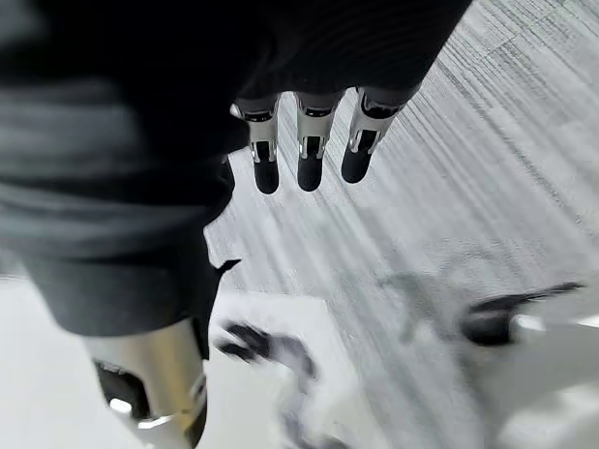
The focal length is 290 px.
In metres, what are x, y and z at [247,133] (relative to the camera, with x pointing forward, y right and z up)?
(0.061, -0.011, 0.019)

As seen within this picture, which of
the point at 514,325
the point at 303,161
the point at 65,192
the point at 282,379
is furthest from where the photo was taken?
the point at 514,325

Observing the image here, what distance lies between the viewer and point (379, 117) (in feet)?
0.414

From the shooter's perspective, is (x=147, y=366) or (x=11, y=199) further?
(x=147, y=366)

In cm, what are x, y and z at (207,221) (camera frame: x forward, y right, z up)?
(6.4, -2.1, 0.1)

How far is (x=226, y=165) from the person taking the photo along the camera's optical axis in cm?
7.1

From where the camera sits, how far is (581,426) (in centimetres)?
37.3

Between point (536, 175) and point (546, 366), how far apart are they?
0.940 ft

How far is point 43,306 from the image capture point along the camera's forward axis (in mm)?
183

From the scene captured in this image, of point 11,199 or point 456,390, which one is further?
point 456,390

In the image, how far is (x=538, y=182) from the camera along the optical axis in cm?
47.3

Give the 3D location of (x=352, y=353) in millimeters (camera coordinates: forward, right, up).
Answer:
(546, 100, -246)

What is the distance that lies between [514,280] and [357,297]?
25.1cm

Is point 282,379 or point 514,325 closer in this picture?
point 282,379

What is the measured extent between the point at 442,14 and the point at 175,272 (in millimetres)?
84

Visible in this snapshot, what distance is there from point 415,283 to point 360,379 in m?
0.205

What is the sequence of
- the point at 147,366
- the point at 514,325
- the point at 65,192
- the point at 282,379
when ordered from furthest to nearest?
the point at 514,325, the point at 282,379, the point at 147,366, the point at 65,192

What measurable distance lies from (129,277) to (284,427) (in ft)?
1.028

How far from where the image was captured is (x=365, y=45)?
7.1 cm

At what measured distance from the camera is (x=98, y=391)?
0.581 feet

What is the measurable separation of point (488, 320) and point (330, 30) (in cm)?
52.0

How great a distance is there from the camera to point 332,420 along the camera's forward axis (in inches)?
14.93

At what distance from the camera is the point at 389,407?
1.640ft
